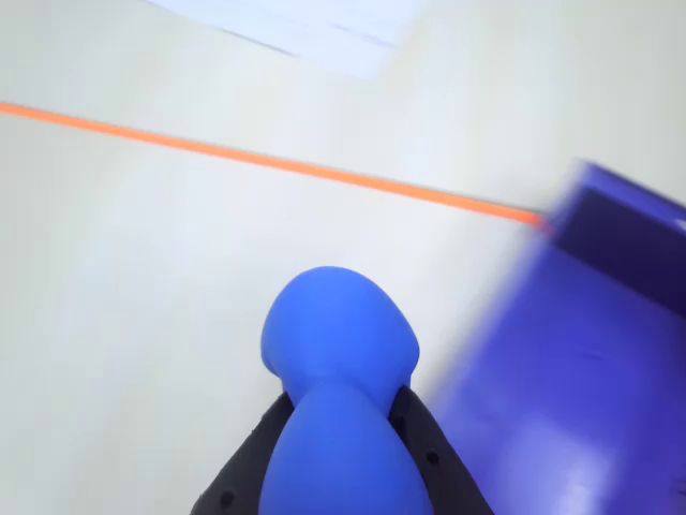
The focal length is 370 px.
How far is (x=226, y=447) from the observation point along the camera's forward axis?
0.614 feet

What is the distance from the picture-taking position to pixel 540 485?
0.17 meters

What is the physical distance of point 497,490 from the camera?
0.549ft

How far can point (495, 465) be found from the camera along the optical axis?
0.17 m

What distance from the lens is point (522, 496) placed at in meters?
0.17

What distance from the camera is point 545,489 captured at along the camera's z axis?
0.545ft

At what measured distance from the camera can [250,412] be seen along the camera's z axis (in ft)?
0.64

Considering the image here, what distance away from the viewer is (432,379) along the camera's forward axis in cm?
19.0
